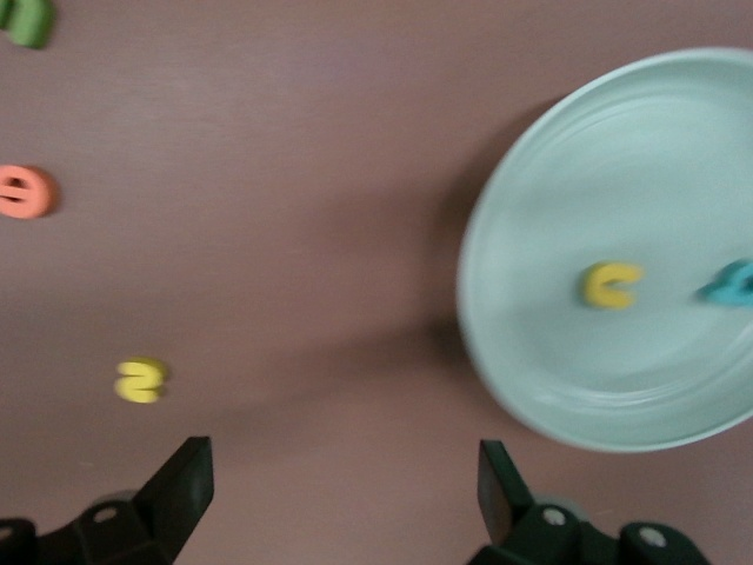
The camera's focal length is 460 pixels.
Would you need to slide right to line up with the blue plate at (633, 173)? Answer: Yes.
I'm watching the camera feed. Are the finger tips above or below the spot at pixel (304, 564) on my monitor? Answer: The finger tips appear above the spot at pixel (304, 564) in the photo.
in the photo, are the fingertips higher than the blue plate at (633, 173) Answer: No.
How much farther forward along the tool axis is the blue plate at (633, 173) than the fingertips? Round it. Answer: The forward distance from the fingertips along the gripper's axis to the blue plate at (633, 173) is 7 centimetres.
